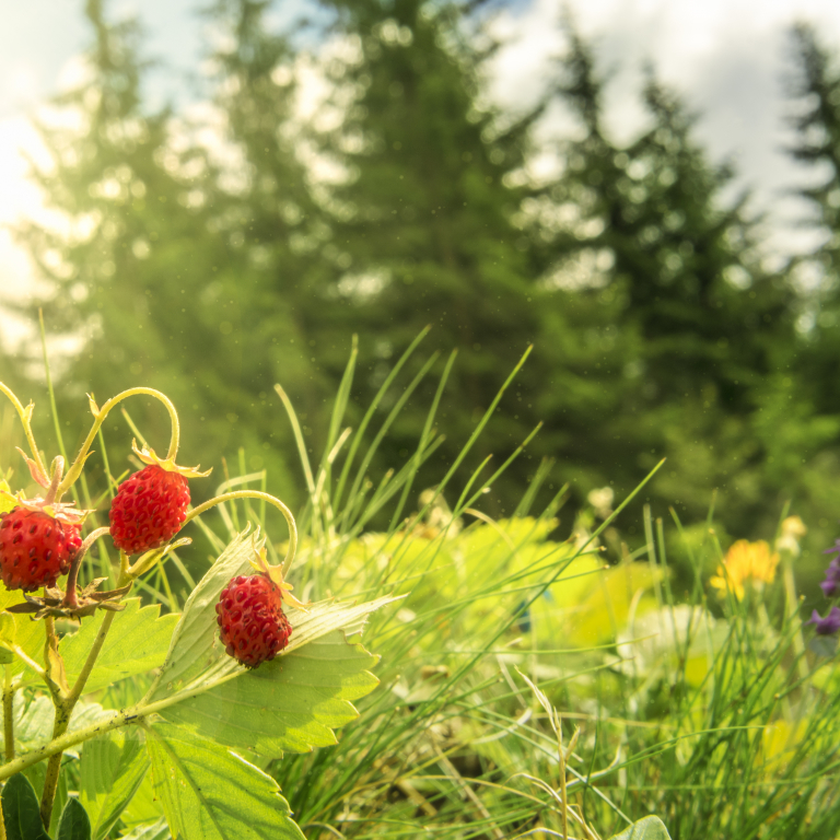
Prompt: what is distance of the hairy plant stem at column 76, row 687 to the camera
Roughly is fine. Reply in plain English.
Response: It's roughly 11 centimetres from the lens.

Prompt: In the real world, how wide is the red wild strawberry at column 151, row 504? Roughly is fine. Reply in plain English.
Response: Approximately 1 centimetre.

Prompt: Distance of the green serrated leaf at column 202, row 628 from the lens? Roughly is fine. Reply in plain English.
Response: That's 13 centimetres.

